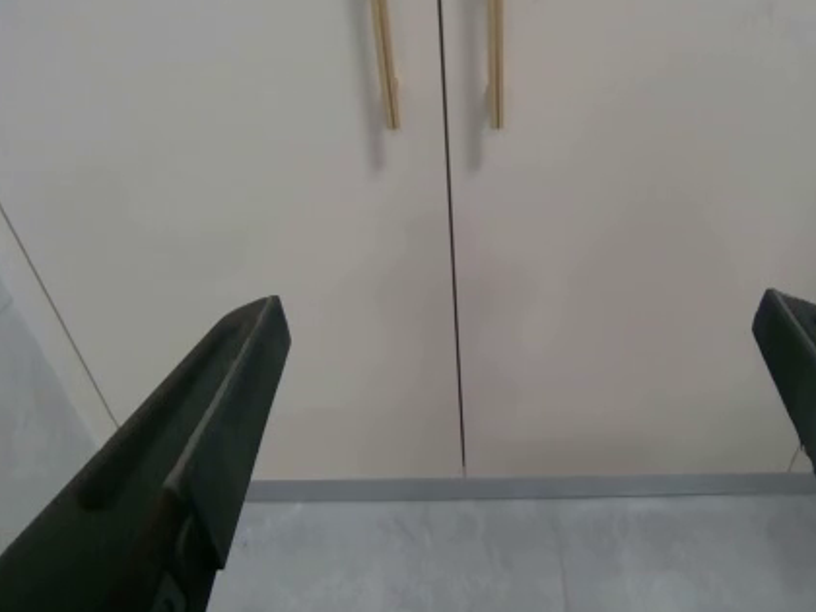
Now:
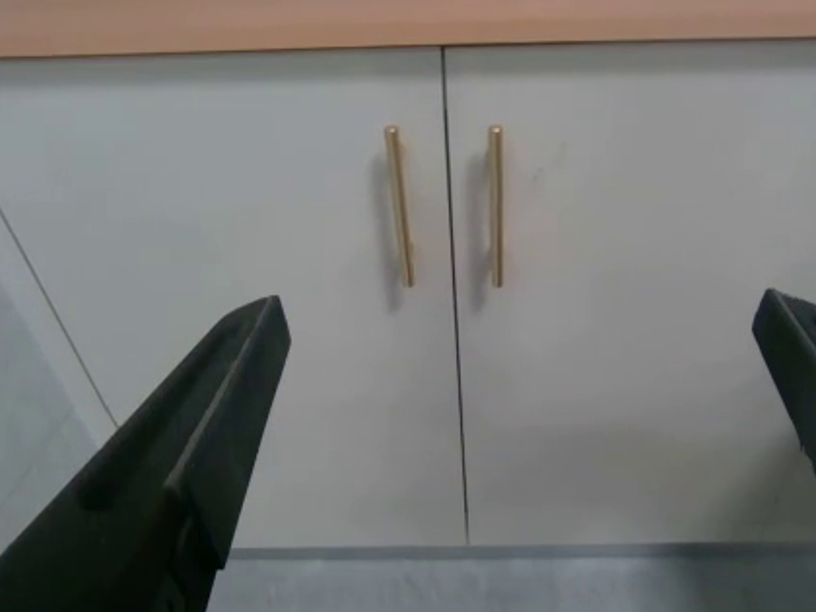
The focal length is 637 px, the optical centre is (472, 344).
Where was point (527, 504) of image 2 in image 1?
[530, 424]
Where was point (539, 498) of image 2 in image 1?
[543, 416]
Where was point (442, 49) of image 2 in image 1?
out of view
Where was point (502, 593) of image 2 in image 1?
[502, 535]
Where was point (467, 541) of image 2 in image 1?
[463, 472]
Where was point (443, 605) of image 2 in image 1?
[438, 547]
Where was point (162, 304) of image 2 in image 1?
[109, 162]
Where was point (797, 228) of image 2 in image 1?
out of view
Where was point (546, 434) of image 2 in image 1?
[552, 333]
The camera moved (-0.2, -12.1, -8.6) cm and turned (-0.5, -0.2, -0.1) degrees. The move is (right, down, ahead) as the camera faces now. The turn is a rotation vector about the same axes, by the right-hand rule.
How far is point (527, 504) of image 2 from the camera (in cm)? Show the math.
In image 1: (530, 424)
Lens distortion: small
Without the rotation = (530, 424) rotated by (0.5, 0.2, 0.1) degrees = (532, 418)
Parallax in y = 418 − 504 = -86 px
Pixels from centre = 418 − 344 = 74 px
Depth = (focal length × move down − pixels from centre × move ahead) / parallax = (637 × (-12.1) − 74 × (-8.6)) / (-86) = (-7707.7 − (-636.4)) / (-86) = -7071.3 / (-86) = 82.2 cm
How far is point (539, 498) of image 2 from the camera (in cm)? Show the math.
In image 1: (543, 416)
Lens distortion: small
Without the rotation = (543, 416) rotated by (0.5, 0.2, 0.1) degrees = (545, 411)
Parallax in y = 411 − 498 = -87 px
Pixels from centre = 411 − 344 = 67 px
Depth = (focal length × move down − pixels from centre × move ahead) / parallax = (637 × (-12.1) − 67 × (-8.6)) / (-87) = (-7707.7 − (-576.2)) / (-87) = -7131.5 / (-87) = 82.0 cm
